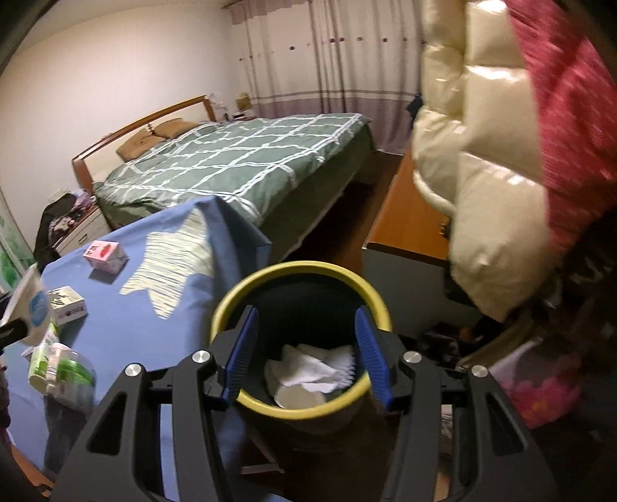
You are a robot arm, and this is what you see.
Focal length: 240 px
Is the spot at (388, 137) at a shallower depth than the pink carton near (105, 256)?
No.

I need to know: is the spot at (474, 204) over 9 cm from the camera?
Yes.

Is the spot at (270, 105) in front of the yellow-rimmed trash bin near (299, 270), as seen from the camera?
No.

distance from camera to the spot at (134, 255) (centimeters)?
It's 37.2 cm away.

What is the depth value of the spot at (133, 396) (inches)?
About 1.9 in from the camera.

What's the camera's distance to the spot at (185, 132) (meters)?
Estimated at 2.094 m.

